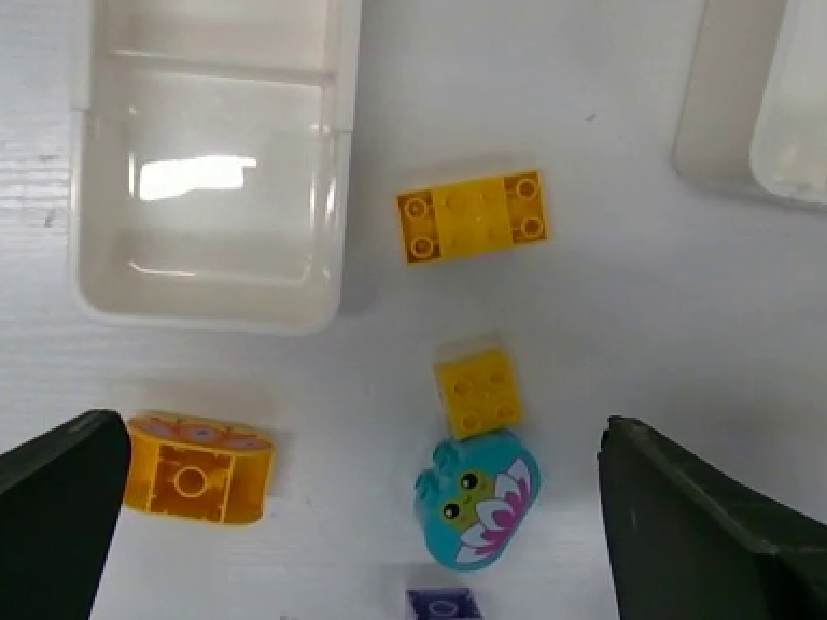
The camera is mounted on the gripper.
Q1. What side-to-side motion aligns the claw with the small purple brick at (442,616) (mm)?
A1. right 32

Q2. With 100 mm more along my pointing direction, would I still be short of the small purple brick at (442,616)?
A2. no

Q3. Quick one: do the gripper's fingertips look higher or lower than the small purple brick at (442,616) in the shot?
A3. higher

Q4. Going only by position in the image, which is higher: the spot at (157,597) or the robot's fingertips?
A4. the robot's fingertips

